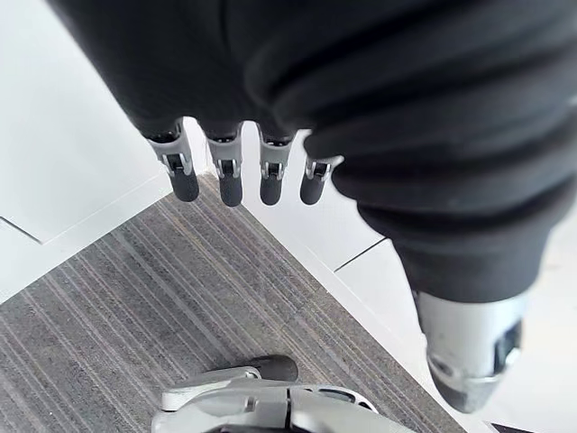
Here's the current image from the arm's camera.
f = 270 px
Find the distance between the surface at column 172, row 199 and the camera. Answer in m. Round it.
0.70

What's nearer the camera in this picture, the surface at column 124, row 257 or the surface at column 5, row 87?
surface at column 5, row 87

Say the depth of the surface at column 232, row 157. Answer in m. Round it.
0.15

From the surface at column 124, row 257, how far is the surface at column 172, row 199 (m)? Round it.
0.18

